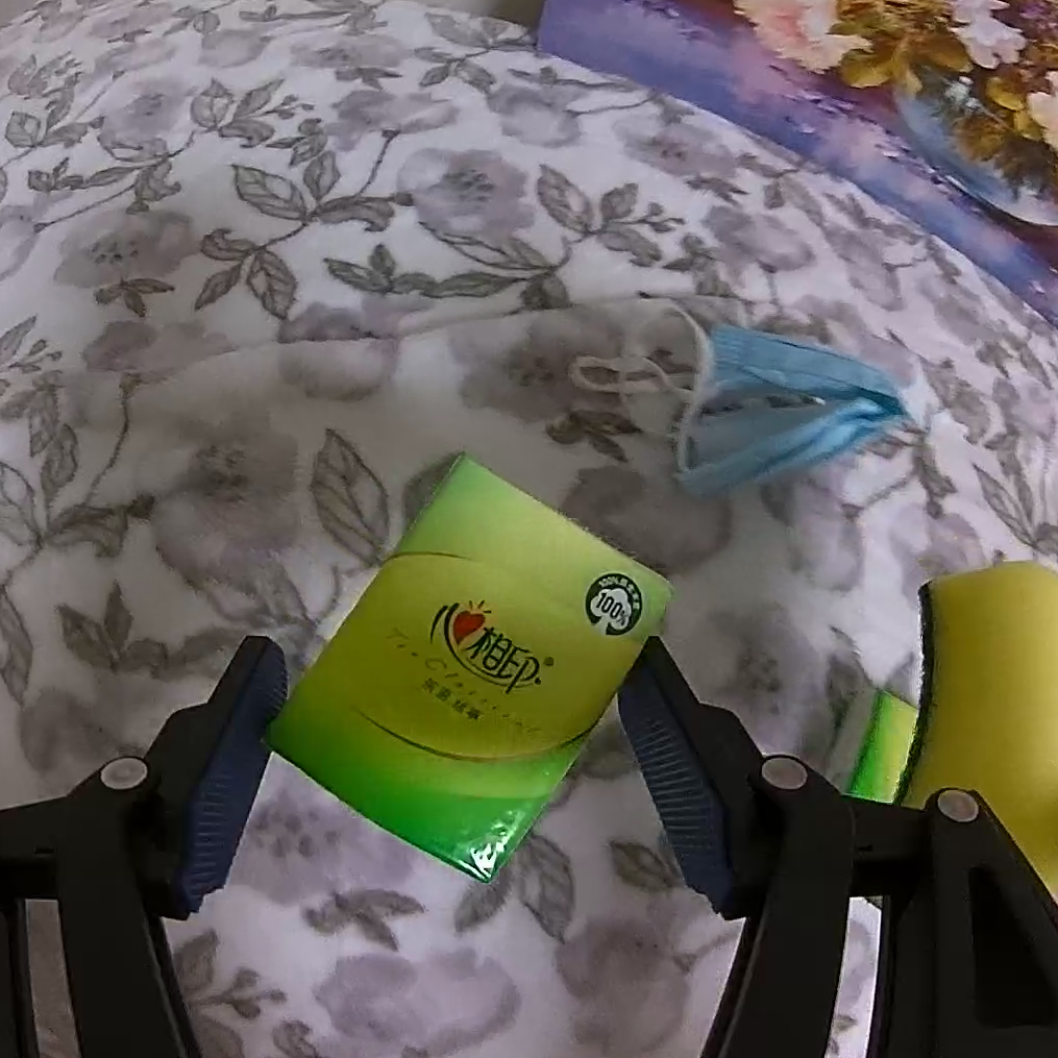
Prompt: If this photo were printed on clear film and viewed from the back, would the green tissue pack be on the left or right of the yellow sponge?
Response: right

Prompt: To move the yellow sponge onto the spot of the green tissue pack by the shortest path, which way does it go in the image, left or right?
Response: left

